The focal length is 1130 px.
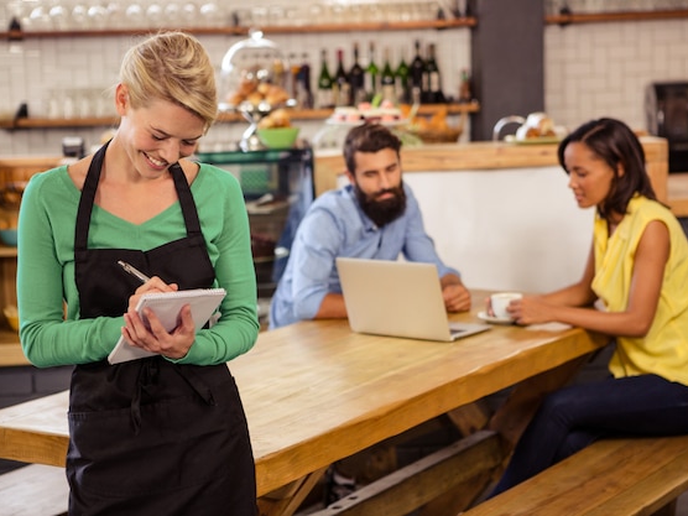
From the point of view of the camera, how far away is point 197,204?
2.14 m

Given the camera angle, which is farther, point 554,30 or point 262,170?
point 554,30

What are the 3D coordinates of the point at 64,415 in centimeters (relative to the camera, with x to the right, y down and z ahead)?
(-64, 36, 258)

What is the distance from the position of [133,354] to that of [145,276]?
0.15 m

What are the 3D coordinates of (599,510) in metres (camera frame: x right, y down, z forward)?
(0.68, 0.67, 2.97)

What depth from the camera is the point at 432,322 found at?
130 inches

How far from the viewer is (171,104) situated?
2.00 m

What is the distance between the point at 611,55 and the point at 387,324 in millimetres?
5578

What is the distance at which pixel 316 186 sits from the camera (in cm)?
480

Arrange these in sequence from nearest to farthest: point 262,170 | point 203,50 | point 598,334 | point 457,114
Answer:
point 203,50 < point 598,334 < point 262,170 < point 457,114

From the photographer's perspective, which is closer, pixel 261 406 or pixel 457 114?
pixel 261 406

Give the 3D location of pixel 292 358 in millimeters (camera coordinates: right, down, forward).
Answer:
(-145, 283, 3180)

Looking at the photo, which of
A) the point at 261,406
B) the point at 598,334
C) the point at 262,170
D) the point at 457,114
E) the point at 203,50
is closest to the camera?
the point at 203,50

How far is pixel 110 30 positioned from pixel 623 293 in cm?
517

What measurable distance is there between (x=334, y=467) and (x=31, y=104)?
16.2ft

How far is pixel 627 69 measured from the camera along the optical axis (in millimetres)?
8385

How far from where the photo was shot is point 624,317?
3494 mm

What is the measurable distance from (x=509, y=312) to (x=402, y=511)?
2.32ft

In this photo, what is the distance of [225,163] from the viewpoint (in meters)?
4.57

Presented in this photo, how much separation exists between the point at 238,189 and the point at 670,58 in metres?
6.84

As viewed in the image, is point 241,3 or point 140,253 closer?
point 140,253

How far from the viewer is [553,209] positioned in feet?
16.4

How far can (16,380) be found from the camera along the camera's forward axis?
459cm
